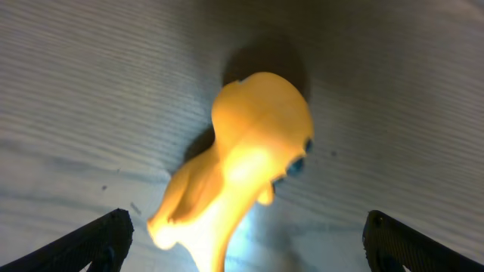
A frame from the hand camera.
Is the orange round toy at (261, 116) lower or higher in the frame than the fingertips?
In the frame, the orange round toy at (261, 116) appears higher than the fingertips.
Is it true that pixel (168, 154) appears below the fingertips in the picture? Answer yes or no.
No.
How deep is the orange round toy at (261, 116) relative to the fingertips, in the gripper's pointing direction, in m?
About 0.057 metres, forward only.
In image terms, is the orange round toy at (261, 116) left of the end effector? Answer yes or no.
no
